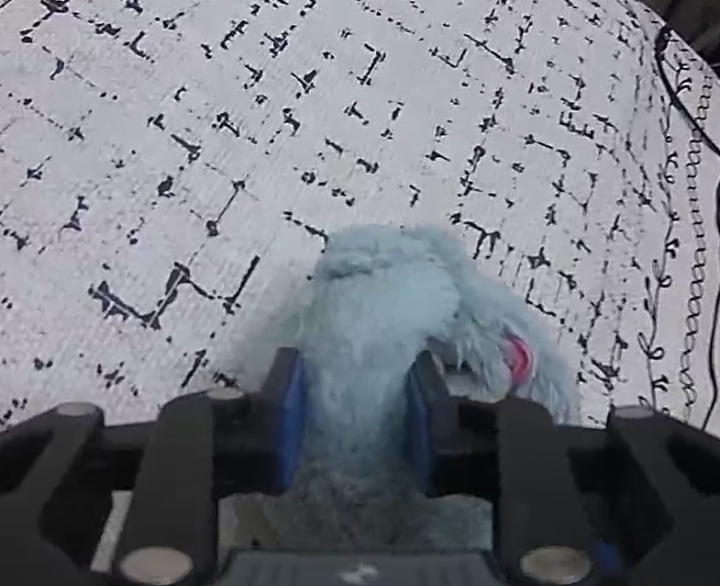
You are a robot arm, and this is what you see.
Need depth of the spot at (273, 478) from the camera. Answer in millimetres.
102
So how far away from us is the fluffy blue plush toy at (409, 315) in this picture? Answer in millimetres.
153
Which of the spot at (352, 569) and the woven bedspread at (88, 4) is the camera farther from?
woven bedspread at (88, 4)
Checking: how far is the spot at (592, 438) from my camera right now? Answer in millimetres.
100
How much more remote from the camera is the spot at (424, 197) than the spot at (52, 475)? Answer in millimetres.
193
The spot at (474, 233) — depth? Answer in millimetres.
274
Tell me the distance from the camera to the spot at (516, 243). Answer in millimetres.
280
